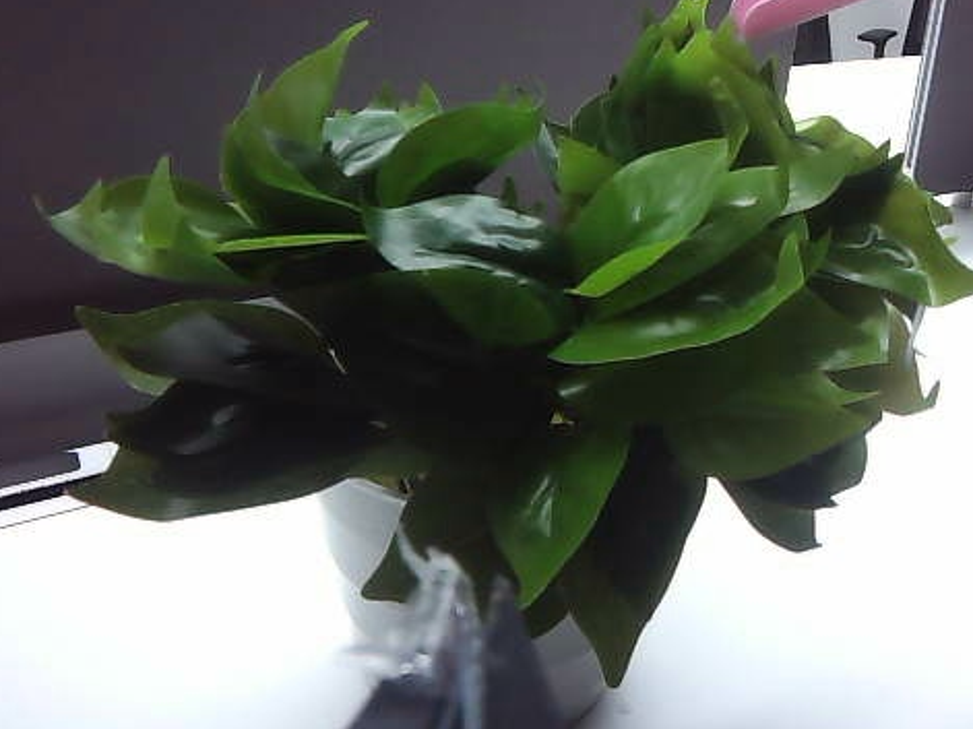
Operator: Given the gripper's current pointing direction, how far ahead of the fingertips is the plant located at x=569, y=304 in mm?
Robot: Approximately 145 mm
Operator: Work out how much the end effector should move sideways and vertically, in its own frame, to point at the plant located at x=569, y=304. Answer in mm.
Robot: 9 mm right, then 56 mm down
